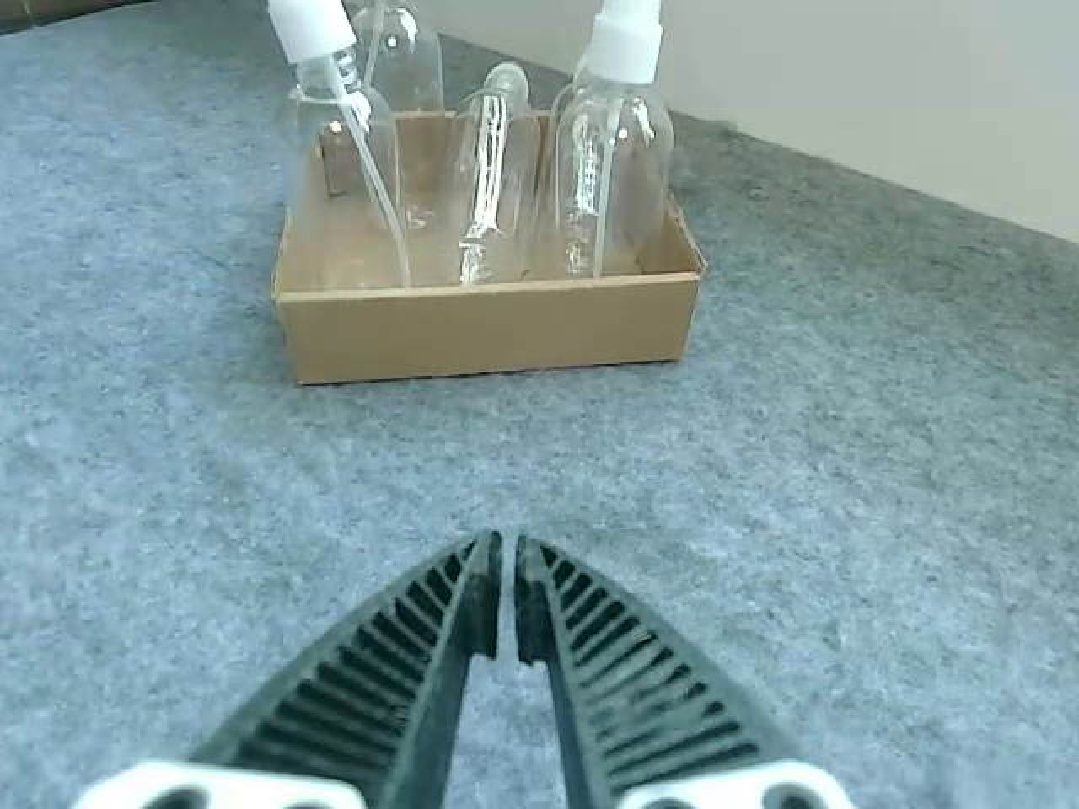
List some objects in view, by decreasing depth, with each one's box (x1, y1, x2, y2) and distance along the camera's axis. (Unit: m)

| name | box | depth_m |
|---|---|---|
| clear plastic bottle | [344, 0, 445, 113] | 0.315 |
| brown cardboard box | [273, 115, 705, 384] | 0.269 |
| clear plastic bottle | [550, 0, 674, 276] | 0.269 |

